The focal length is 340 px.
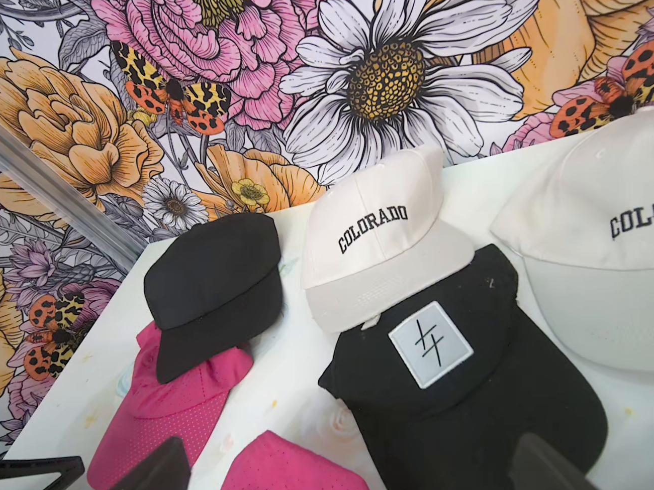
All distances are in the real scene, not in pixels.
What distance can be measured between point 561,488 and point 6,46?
0.681 metres

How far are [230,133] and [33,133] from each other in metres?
0.329

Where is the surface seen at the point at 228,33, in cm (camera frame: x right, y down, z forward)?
(-11.4, -23.2, 41.3)

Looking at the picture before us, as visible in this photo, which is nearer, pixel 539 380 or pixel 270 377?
pixel 539 380

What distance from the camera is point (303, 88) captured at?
44.4 centimetres

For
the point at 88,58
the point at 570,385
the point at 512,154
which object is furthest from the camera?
the point at 88,58

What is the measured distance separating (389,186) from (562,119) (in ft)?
0.838

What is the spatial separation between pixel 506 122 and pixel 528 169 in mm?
74

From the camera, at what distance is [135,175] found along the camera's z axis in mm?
601

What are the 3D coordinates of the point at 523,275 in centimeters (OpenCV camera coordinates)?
(18.8, 2.8, 30.8)

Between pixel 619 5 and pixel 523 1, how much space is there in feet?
0.304

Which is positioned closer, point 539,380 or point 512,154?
point 539,380

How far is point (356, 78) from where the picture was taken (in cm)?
42.3

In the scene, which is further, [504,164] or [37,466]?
[504,164]

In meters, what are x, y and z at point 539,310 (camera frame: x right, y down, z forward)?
(0.187, 0.053, 0.281)

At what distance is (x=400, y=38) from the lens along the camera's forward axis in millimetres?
384

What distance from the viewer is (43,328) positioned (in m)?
0.606

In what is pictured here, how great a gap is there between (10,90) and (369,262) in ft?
1.861

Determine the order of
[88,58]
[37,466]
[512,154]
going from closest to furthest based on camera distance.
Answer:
[37,466] < [512,154] < [88,58]

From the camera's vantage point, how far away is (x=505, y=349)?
258 millimetres

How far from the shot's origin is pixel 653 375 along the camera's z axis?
219 mm

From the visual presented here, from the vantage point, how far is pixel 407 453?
24.8cm

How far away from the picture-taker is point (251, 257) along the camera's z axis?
0.475 m
